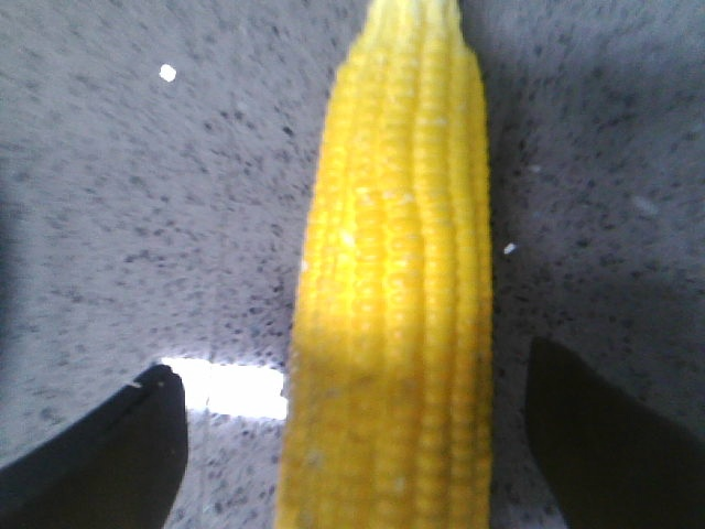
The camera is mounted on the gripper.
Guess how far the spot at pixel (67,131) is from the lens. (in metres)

0.185

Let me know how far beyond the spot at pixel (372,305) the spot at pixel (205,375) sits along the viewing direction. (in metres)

0.053

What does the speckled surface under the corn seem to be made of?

Stone or a stone-like material

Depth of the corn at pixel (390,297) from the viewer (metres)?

0.118

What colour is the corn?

Yellow

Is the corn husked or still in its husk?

Husked, with the kernels showing

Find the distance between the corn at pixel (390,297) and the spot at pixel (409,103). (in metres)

0.045

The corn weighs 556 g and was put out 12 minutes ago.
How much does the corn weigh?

The corn weighs 556 g.

